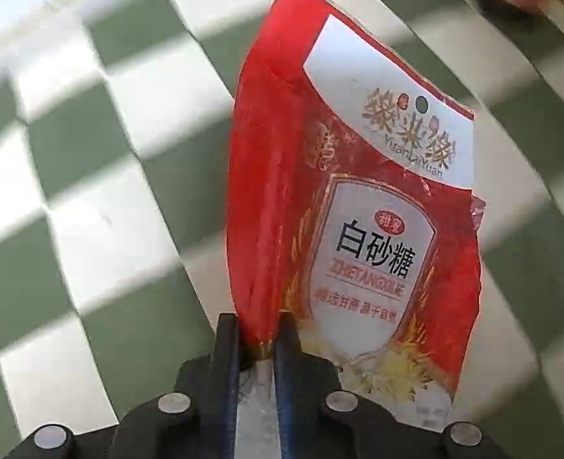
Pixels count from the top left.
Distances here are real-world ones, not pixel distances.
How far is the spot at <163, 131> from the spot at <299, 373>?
approx. 22.1 centimetres

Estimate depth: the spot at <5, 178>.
approx. 26.6 centimetres

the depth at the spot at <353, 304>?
approx. 14.2 centimetres

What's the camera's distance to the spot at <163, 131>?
approx. 26.8 centimetres

